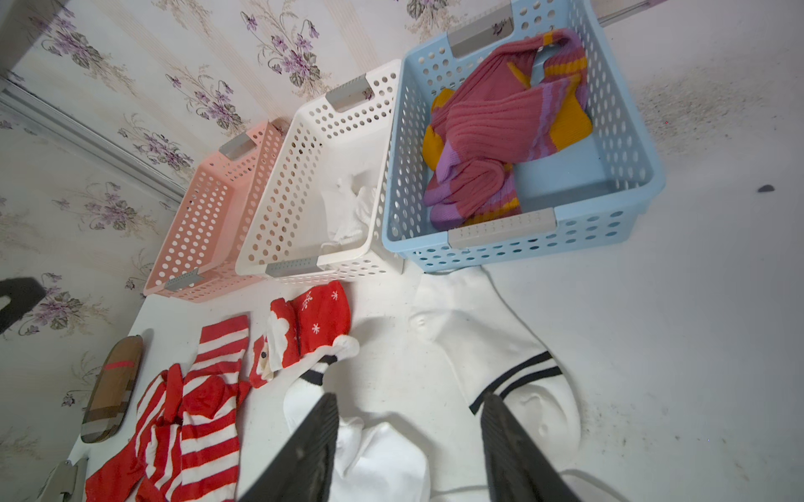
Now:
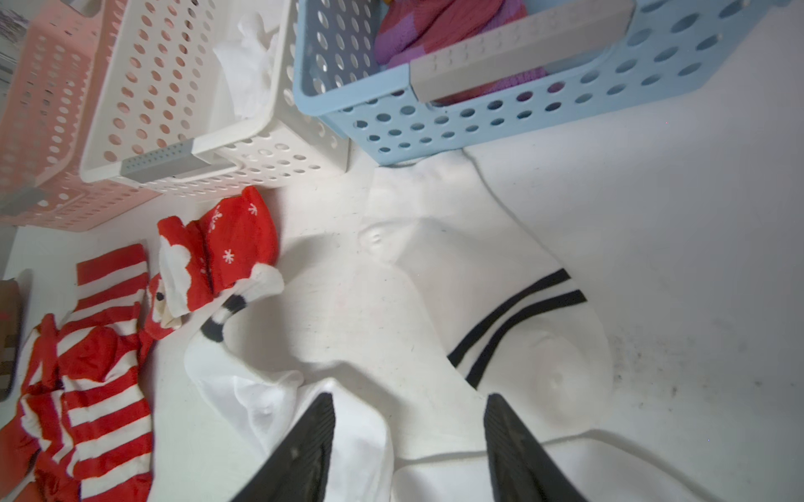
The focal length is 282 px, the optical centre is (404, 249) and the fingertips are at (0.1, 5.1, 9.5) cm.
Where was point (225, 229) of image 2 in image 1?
[314, 309]
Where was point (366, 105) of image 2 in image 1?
[422, 245]
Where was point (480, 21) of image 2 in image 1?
[489, 194]
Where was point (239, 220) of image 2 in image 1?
[324, 303]
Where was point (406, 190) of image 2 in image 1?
[442, 290]
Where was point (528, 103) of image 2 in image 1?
[518, 246]
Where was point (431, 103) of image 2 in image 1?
[459, 245]
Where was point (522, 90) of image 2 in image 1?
[513, 241]
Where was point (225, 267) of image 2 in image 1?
[312, 336]
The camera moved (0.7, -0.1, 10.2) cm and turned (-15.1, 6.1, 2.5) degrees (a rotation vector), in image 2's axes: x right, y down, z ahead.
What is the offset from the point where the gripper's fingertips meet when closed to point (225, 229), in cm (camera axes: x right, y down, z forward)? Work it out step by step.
Match in image 1: (314, 309)
Lens distortion: small
Without the rotation = (314, 309) rotated by (15.1, -6.1, -2.5) degrees = (283, 239)
Shift in x = 283 - 225 = 58 px
Pixels from centre = 283 - 404 = -121 px
Depth = (focal length · move right - pixels from centre · move ahead) / shift = (282 · 0.7 - (-121) · 10.2) / 58 = (197.4 - (-1234.2)) / 58 = 1431.6 / 58 = 24.7 cm
Right of the camera ≈ -15.7 cm
Down from the camera ≈ -1.6 cm
Offset = (right, down, depth) - fingertips = (-15.7, -1.6, 24.7) - (0.1, 5.1, 9.5) = (-15.8, -6.7, 15.2) cm
Would closing now pinch that exact spot? no
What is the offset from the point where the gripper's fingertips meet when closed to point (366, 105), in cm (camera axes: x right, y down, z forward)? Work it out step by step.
Match in image 1: (422, 245)
Lens distortion: small, but non-square pixels can throw off triangulation
Estimated depth ≈ 14.4 cm
Right of the camera ≈ -2.0 cm
Down from the camera ≈ -6.9 cm
Offset = (right, down, depth) - fingertips = (-2.0, -6.9, 14.4) - (0.1, 5.1, 9.5) = (-2.1, -12.0, 4.9) cm
Would closing now pinch that exact spot? no
